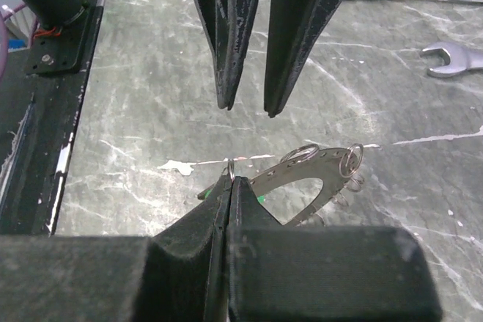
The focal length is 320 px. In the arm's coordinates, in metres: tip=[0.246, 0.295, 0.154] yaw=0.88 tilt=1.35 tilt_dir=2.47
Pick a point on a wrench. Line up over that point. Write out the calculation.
Wrench: pixel (462, 58)
Going straight down, the gripper lands at: (261, 242)
Error right in the picture ≈ 0.211 m
Error up in the picture ≈ 0.173 m
Picture right, in the arm's axes = (cos(yaw), sin(yaw)) = (cos(0.88), sin(0.88)) = (0.637, 0.771)
Picture up, in the arm's axes = (-sin(yaw), cos(yaw)) = (-0.771, 0.637)
Move = error right · picture right + error up · picture up = 0.211 · (0.637, 0.771) + 0.173 · (-0.771, 0.637) = (0.001, 0.273) m
Target = tip + move = (0.246, 0.295) + (0.001, 0.273) = (0.247, 0.568) m
Length of the move = √(0.001² + 0.273²) = 0.273 m
Lined up to begin with (within 0.02 m)? 0.273 ≥ 0.02, so no
